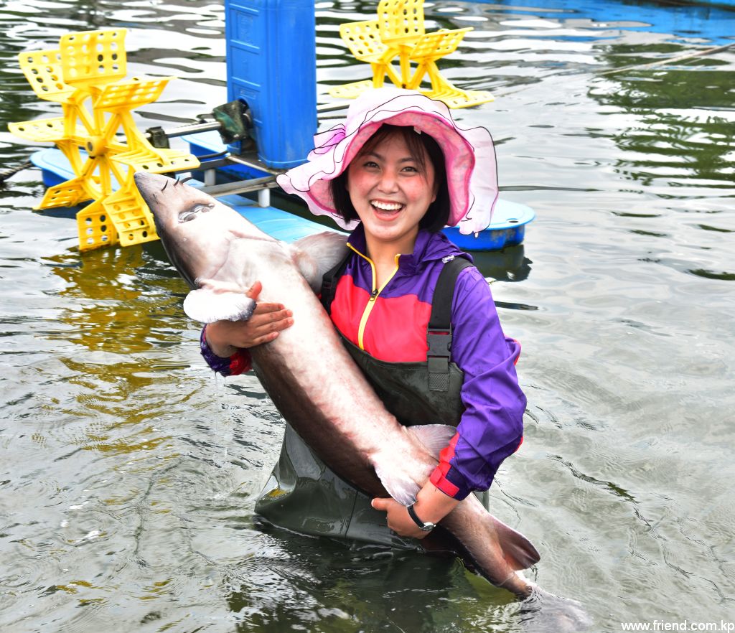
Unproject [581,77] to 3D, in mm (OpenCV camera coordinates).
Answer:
(2973, -3312, 12945)

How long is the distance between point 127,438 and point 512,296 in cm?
314

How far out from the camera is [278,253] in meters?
3.54

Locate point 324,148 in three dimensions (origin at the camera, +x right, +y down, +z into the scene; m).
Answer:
(-0.16, -0.62, 3.43)

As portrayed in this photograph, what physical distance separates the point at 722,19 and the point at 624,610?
1678 centimetres

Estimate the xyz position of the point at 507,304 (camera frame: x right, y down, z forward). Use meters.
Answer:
(1.01, -0.09, 6.71)

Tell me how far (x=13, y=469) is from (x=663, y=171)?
704 cm

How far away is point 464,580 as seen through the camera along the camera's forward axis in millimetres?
3754

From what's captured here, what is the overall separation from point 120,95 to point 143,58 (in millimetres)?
6806

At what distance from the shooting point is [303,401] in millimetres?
3406

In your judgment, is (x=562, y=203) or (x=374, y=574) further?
(x=562, y=203)

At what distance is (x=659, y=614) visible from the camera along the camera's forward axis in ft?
12.2

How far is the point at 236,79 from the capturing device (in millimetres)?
7867

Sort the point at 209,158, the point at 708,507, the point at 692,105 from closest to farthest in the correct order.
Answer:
the point at 708,507
the point at 209,158
the point at 692,105

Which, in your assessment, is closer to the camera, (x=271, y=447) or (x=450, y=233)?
(x=271, y=447)

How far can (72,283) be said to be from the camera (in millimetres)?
6863

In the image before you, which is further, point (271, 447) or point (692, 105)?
point (692, 105)

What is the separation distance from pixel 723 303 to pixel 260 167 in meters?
3.79

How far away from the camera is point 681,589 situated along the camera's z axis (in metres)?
3.88

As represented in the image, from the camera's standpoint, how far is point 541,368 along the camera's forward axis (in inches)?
227

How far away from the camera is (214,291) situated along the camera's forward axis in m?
3.41

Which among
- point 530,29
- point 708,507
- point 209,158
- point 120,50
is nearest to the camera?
point 708,507

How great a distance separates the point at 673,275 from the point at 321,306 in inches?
173
